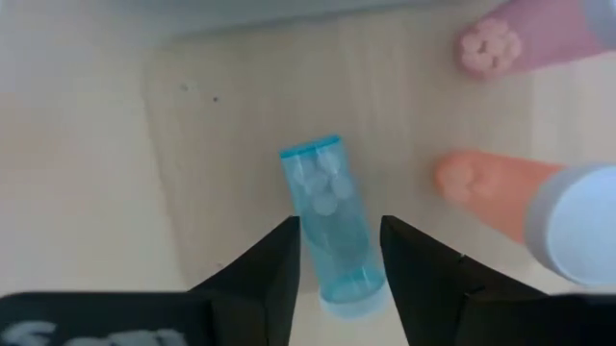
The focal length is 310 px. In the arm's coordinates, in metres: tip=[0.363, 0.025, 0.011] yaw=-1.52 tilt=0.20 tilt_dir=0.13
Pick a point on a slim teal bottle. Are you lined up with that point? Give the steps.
Slim teal bottle: at (327, 221)
Going straight down, the gripper lands at: (338, 220)
Error right in the picture: about -0.004 m
Error up in the picture: about -0.001 m
Picture right, in the arm's axes = (cos(yaw), sin(yaw)) = (cos(-1.52), sin(-1.52)) = (0.051, -0.999)
Picture up, in the arm's axes = (-sin(yaw), cos(yaw)) = (0.999, 0.051)
Move = error right * picture right + error up * picture up = -0.004 * (0.051, -0.999) + (-0.001) * (0.999, 0.051) = (-0.001, 0.004) m
New position = tip + move = (0.363, 0.025) + (-0.001, 0.004) = (0.362, 0.029) m
Distance to move = sqrt((-0.001)^2 + 0.004^2) = 0.004 m
Lined up (within 0.02 m)? 0.004 < 0.02, so yes
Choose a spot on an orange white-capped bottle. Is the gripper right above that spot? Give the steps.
Orange white-capped bottle: at (500, 196)
Going straight down, the gripper lands at: (338, 220)
Error right in the picture: about 0.041 m
Error up in the picture: about 0.016 m
Picture right, in the arm's axes = (cos(yaw), sin(yaw)) = (cos(-1.52), sin(-1.52)) = (0.051, -0.999)
Picture up, in the arm's axes = (-sin(yaw), cos(yaw)) = (0.999, 0.051)
Move = error right * picture right + error up * picture up = 0.041 * (0.051, -0.999) + 0.016 * (0.999, 0.051) = (0.018, -0.040) m
New position = tip + move = (0.363, 0.025) + (0.018, -0.040) = (0.381, -0.015) m
Distance to move = sqrt(0.018^2 + (-0.040)^2) = 0.044 m
Lined up (within 0.02 m)? 0.044 >= 0.02, so no
